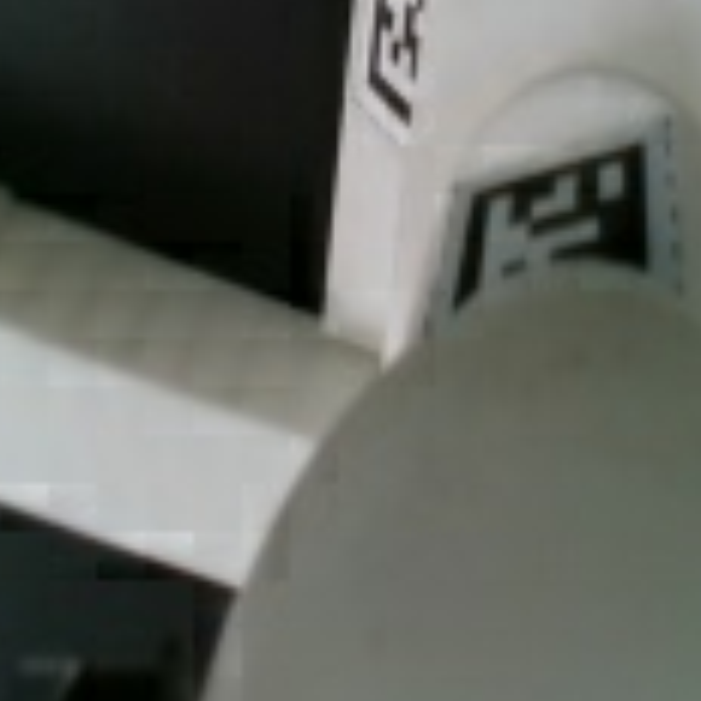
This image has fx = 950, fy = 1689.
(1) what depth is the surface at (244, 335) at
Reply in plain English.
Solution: The distance from the camera to the surface at (244, 335) is 19.5 cm.
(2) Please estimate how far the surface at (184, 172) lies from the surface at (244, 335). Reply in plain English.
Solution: The straight-line distance between the surface at (184, 172) and the surface at (244, 335) is 2.4 cm.
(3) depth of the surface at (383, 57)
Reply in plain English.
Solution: In this image, the depth of the surface at (383, 57) is roughly 17.6 cm.
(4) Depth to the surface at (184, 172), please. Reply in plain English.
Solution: The surface at (184, 172) lies at roughly 20.1 cm from the camera.
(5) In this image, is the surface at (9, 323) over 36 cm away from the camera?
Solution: Nope
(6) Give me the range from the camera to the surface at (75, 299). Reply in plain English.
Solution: The z-distance from the camera to the surface at (75, 299) is 19.1 cm.
